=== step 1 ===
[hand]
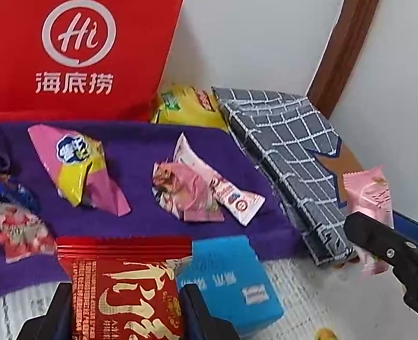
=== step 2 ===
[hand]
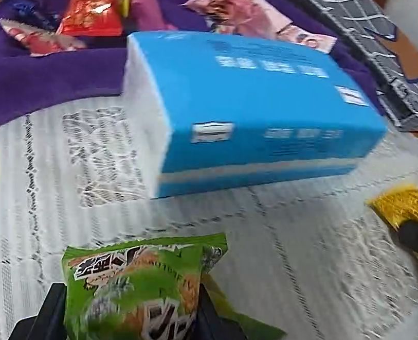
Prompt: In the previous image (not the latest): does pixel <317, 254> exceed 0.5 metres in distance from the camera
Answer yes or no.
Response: No

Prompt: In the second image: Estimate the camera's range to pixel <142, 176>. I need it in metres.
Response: 0.174 metres from the camera.

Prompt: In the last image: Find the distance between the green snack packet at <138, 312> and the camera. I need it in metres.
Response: The green snack packet at <138, 312> sits about 0.077 metres away.

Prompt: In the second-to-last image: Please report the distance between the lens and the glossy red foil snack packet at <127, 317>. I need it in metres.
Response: Approximately 0.095 metres.

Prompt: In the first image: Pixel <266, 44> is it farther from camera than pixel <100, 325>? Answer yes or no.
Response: Yes

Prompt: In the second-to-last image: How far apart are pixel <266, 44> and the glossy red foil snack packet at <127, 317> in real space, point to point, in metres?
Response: That's roughly 0.616 metres.

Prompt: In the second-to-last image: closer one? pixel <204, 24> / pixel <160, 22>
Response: Pixel <160, 22>, by the look of it.

